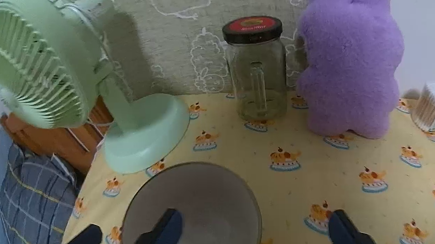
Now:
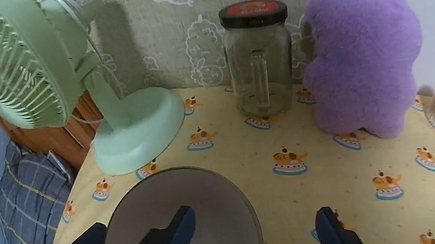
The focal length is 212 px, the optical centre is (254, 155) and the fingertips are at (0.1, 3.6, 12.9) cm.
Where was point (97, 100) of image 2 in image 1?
[109, 104]
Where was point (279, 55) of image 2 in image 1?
[275, 66]
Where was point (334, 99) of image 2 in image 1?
[323, 104]
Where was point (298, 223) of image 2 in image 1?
[292, 212]
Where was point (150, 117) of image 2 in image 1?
[157, 121]
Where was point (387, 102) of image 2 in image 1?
[371, 106]
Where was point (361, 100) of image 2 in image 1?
[347, 105]
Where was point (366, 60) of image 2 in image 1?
[351, 69]
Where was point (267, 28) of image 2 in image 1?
[265, 43]
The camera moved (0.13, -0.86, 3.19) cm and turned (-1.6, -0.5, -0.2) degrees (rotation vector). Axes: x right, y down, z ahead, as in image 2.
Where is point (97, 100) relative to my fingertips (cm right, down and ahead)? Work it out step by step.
Same point in image 1: (109, 104)
Lens distortion: too large to triangulate
Depth ≈ 22.6 cm
Right of the camera ≈ -21.8 cm
Down from the camera ≈ -7.6 cm
From the fingertips = (right, down, depth) - fingertips = (-21.8, -7.6, 22.6) - (0.1, 3.6, 12.9) = (-21.9, -11.2, 9.7) cm
Between the fingers? no
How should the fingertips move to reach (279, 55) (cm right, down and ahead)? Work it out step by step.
Same point in image 1: (275, 66)
Lens distortion: too large to triangulate
Depth ≈ 19.9 cm
Right of the camera ≈ 2.5 cm
Down from the camera ≈ -10.3 cm
From the fingertips = (right, down, depth) - fingertips = (2.5, -10.3, 19.9) - (0.1, 3.6, 12.9) = (2.4, -13.9, 7.0) cm
Between the fingers? no
